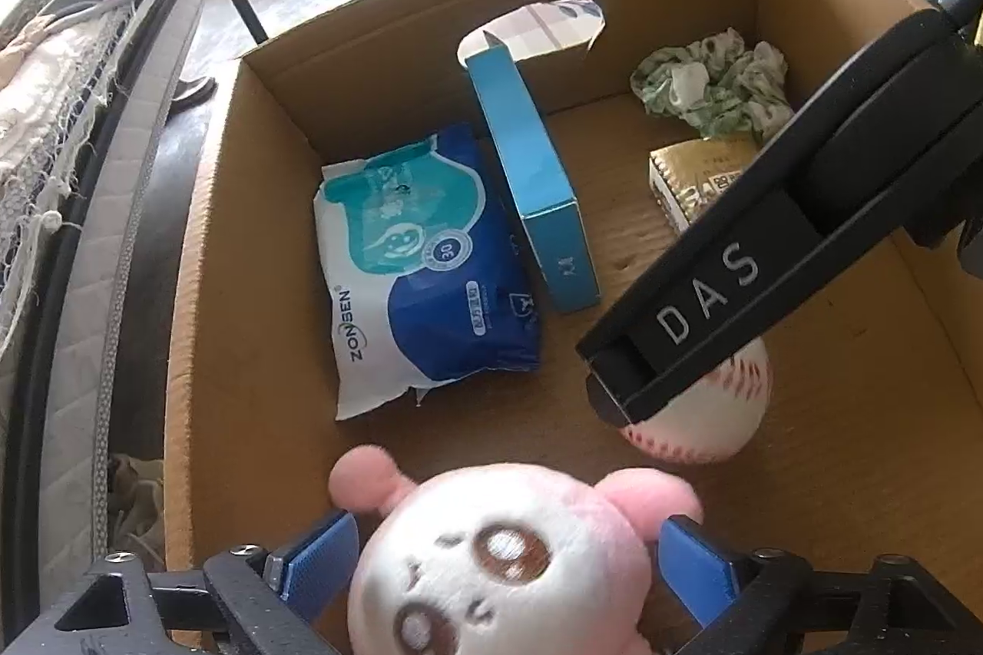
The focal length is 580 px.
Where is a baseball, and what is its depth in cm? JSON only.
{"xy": [713, 418], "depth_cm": 15.6}
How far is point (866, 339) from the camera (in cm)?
20.6
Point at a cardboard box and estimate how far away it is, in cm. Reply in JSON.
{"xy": [543, 197], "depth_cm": 18.6}
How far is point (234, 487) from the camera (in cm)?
14.5
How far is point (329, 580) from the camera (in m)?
0.121
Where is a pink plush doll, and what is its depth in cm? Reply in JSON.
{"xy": [488, 571], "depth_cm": 14.0}
